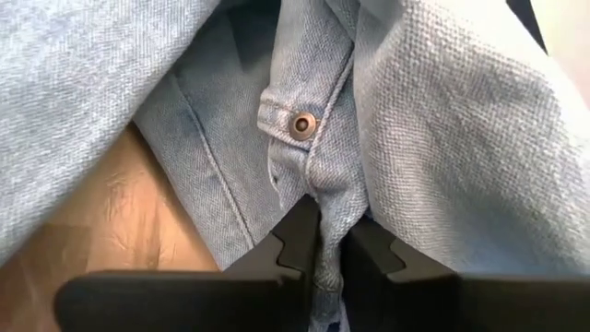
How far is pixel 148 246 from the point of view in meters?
0.13

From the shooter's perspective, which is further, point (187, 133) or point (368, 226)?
point (187, 133)

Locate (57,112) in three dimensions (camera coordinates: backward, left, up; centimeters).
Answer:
(-9.4, 7.6, 1.7)

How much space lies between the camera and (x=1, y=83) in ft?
0.29

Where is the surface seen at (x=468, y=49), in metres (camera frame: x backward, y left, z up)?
(-0.070, -0.041, 0.028)

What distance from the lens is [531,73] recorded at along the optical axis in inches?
2.75

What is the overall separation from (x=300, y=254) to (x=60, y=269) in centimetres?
10.4

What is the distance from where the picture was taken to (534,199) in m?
0.08

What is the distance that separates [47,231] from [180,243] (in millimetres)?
49

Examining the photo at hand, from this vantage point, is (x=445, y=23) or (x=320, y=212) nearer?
(x=445, y=23)

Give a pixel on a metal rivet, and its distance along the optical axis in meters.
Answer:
(301,124), 0.095 meters

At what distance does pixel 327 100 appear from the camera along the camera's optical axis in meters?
0.09

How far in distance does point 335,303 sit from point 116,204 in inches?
3.92

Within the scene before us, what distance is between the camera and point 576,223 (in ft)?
0.25

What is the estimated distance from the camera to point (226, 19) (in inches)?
5.21

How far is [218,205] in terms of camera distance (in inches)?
5.11

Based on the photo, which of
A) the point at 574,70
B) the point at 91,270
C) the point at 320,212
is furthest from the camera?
the point at 574,70

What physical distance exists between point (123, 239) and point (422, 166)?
0.12m

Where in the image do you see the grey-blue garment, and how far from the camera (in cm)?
(327, 197), 9.1 cm
